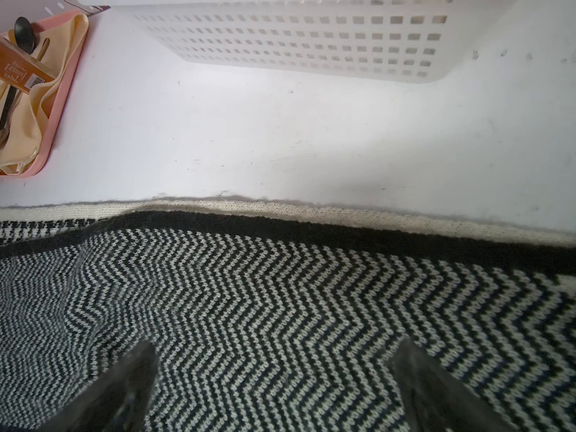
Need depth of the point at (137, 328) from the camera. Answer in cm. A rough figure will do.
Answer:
approx. 22 cm
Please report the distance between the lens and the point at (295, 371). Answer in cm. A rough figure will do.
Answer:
approx. 18 cm
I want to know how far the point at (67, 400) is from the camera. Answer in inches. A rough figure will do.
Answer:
approx. 9 in
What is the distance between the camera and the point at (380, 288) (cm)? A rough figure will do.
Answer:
approx. 18 cm
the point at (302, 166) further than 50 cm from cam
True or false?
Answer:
false
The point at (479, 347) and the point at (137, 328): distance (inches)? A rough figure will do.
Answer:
approx. 11 in
